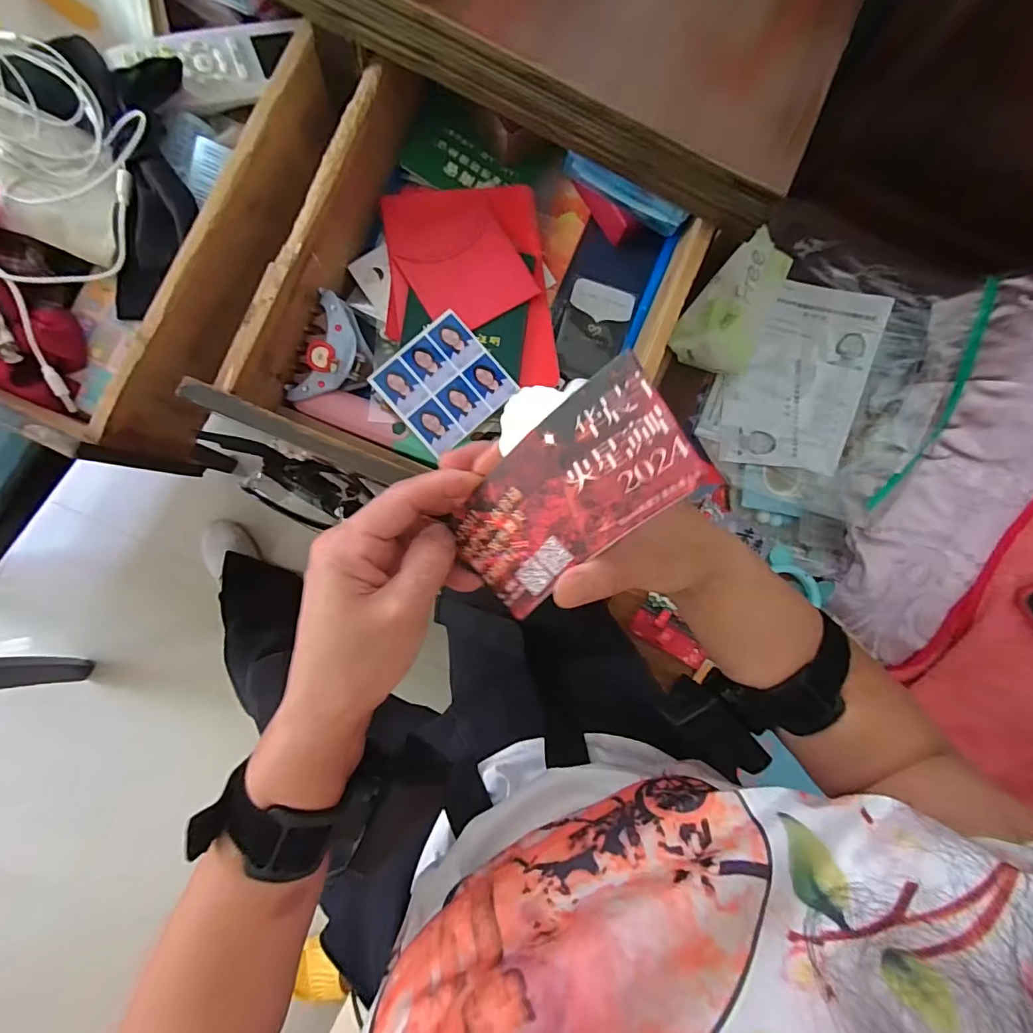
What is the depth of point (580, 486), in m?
0.212
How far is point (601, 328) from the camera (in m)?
0.432
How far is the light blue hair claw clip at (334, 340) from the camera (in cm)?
39.0
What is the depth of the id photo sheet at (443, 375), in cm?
39.6
